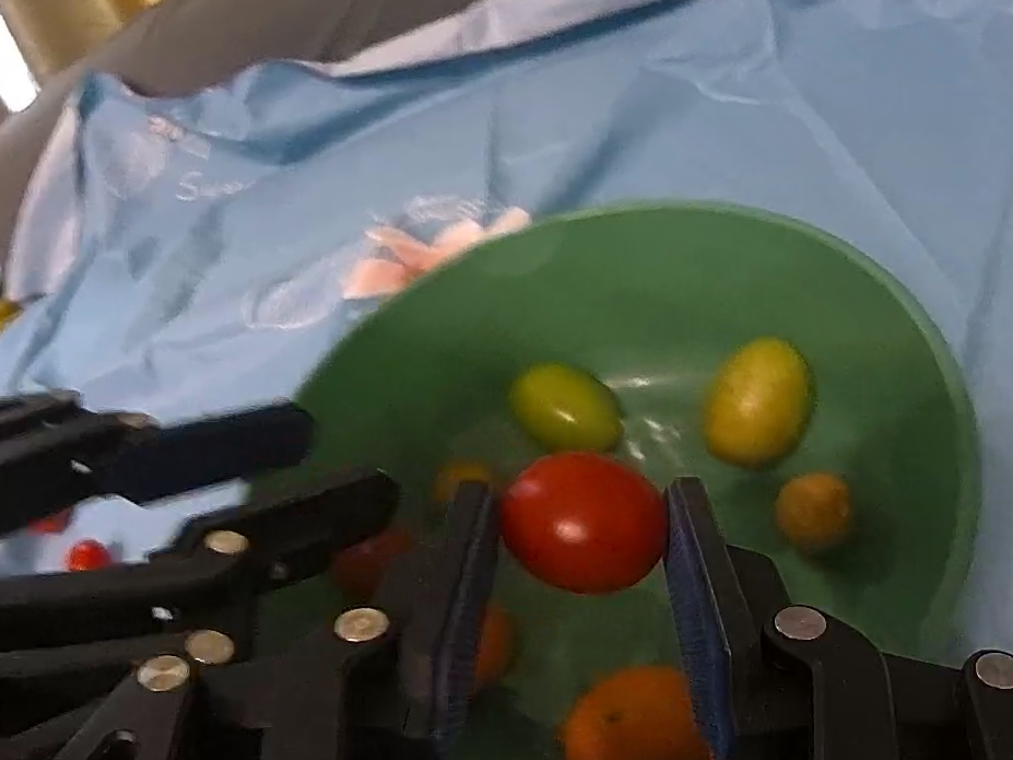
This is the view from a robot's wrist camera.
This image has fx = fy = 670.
Hauling the oval tomato at 584,523 over to the yellow fruit at 760,395, which side of the oval tomato at 584,523 is the leading side, left or right? -> right
If the oval tomato at 584,523 got shoved toward the yellow fruit at 760,395, would it move to the right from the camera's view? -> yes
